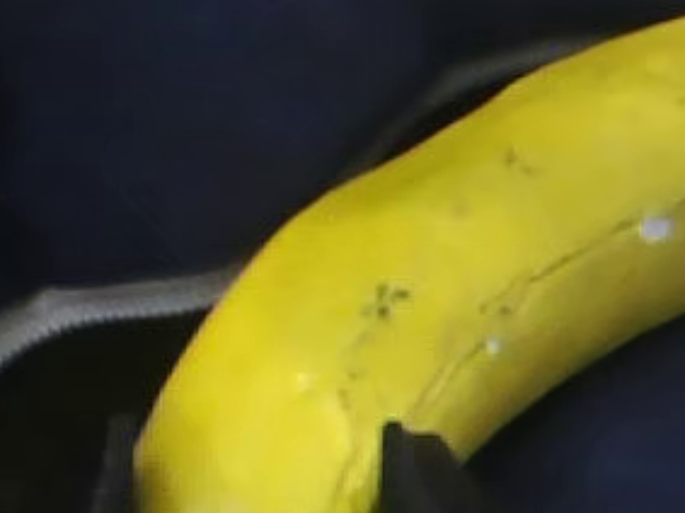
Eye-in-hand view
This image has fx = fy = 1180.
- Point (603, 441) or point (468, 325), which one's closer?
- Point (468, 325) is nearer the lens.
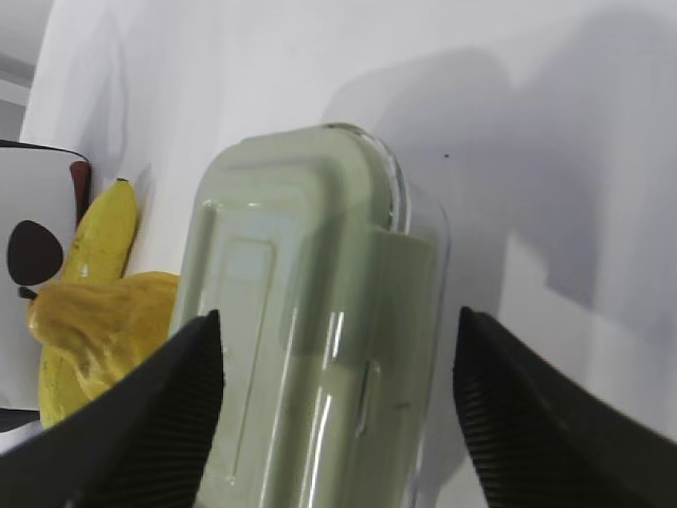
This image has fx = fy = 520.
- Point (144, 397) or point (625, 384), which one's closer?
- Point (144, 397) is nearer the lens.
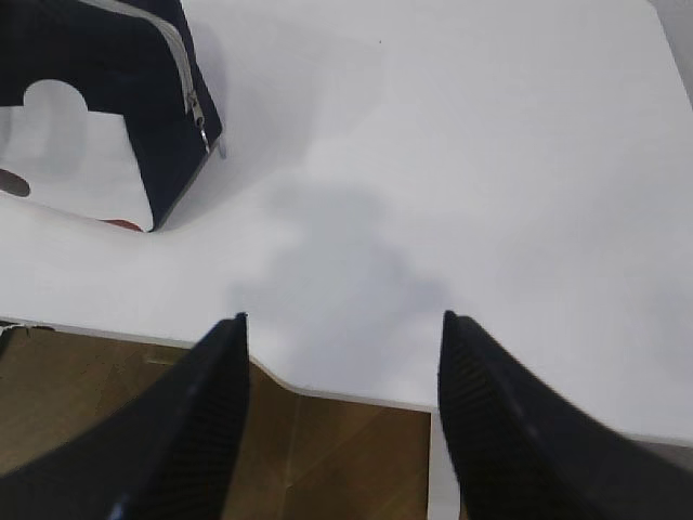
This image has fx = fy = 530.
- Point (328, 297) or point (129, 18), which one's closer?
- Point (129, 18) is nearer the lens.
